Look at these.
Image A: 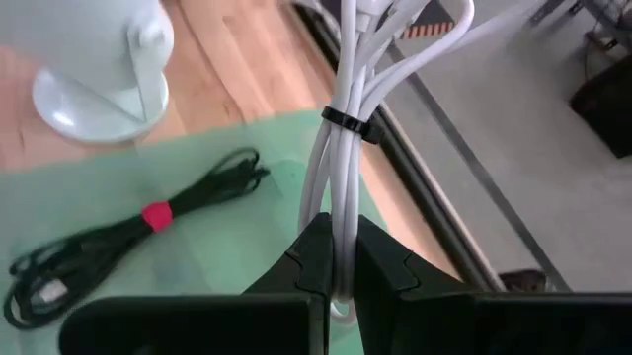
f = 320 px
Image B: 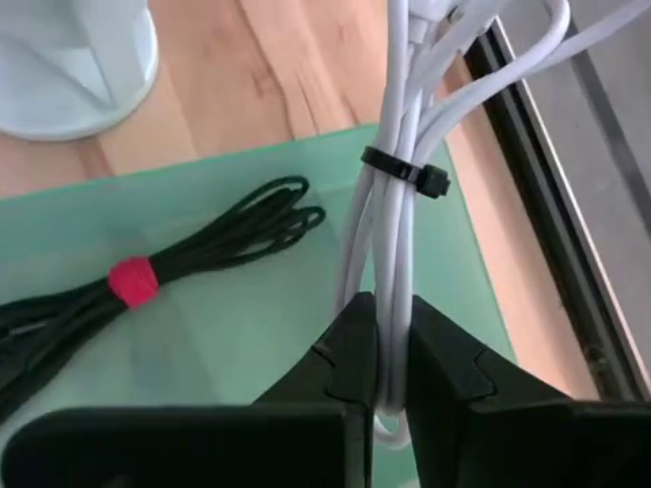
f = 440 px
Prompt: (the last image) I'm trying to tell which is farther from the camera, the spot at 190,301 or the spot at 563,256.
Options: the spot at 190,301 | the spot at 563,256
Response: the spot at 563,256

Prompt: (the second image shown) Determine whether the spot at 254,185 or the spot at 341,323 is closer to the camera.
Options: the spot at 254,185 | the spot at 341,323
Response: the spot at 341,323

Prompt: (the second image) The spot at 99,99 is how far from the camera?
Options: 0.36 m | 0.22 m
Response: 0.22 m

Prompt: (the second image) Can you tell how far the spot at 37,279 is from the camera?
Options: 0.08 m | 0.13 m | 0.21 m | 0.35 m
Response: 0.21 m

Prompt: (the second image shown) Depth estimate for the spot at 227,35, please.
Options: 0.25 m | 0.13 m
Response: 0.25 m

